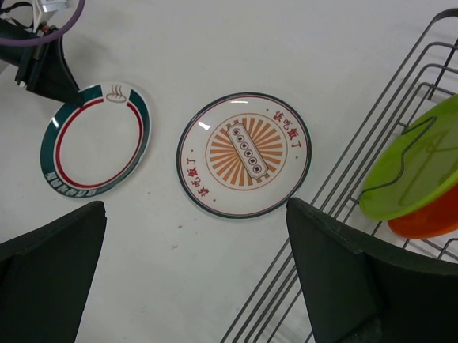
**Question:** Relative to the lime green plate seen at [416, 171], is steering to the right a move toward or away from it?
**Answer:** toward

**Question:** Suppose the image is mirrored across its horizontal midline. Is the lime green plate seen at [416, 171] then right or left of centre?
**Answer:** right

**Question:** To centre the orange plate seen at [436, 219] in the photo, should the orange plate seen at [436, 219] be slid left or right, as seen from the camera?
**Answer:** left

